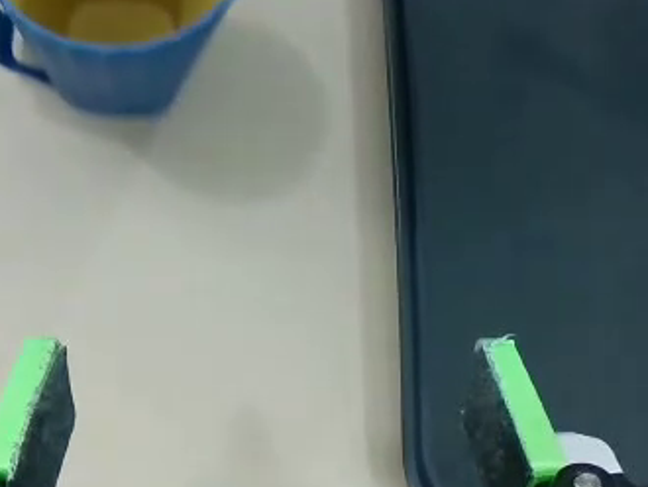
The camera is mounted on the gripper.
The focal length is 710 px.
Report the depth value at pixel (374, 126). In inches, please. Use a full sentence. Pixel (374, 126) sits 12.8 inches from the camera.
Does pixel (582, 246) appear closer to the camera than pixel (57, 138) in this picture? nope
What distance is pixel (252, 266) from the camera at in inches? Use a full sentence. Pixel (252, 266) appears at a camera distance of 12.0 inches.
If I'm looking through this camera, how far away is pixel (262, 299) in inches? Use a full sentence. From the lens, pixel (262, 299) is about 12.0 inches away.
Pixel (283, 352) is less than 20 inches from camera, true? yep
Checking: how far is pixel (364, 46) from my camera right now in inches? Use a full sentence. The camera's distance to pixel (364, 46) comes out to 12.8 inches.
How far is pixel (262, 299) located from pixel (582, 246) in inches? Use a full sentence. The straight-line distance between pixel (262, 299) and pixel (582, 246) is 6.5 inches.
